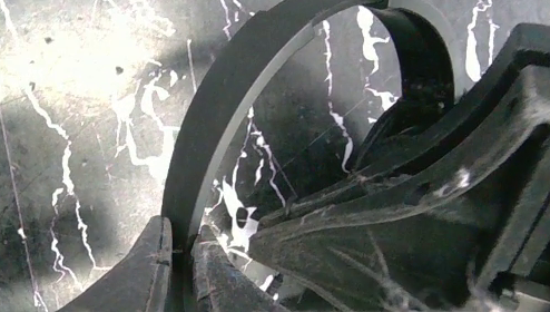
Seen from the camera, pixel (x=478, y=0) lies at a depth of 286 millimeters.
The straight-line distance between pixel (x=478, y=0) and pixel (x=222, y=115) is 211 millimeters.
The depth of pixel (x=484, y=84) is 157 millimeters.
The estimated distance from pixel (x=530, y=193) to pixel (x=527, y=292) is 29 millimeters.
As far as I can tell, pixel (x=222, y=115) is 130 millimeters from the camera.
Seen from the camera, pixel (x=137, y=257) lies at a depth of 107 millimeters.
Of pixel (x=84, y=126) and pixel (x=530, y=193), the camera is farther from pixel (x=84, y=126).
